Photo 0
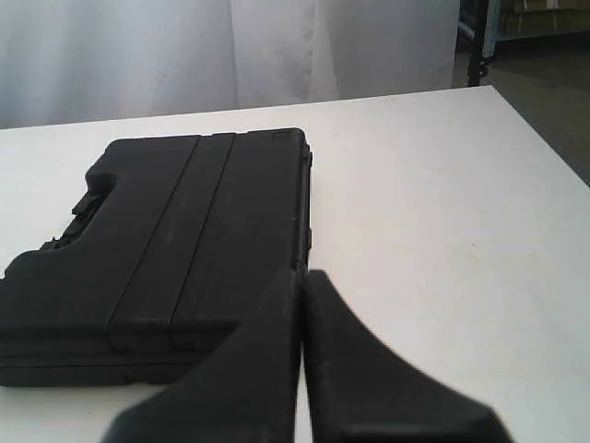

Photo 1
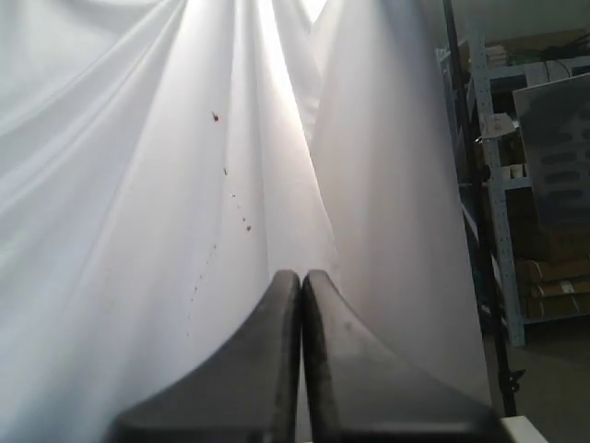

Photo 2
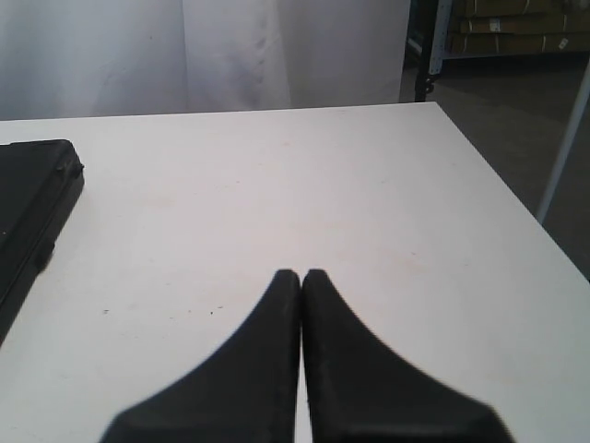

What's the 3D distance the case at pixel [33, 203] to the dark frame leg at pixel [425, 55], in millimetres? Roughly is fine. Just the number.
786
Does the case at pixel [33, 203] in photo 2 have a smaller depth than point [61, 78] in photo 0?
yes
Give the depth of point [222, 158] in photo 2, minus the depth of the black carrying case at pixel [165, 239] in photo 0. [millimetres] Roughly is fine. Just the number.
215
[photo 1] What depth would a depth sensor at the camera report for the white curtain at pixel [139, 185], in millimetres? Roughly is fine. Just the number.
909
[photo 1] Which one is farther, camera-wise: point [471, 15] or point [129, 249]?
point [471, 15]
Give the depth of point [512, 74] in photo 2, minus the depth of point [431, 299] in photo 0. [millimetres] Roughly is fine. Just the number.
2680
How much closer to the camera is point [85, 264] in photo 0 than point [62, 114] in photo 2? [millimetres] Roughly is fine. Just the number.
509
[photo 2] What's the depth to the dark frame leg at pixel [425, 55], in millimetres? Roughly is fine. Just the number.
928
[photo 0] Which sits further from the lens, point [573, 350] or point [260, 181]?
point [260, 181]
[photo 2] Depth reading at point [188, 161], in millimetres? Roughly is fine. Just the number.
556
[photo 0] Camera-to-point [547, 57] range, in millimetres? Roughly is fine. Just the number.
2820
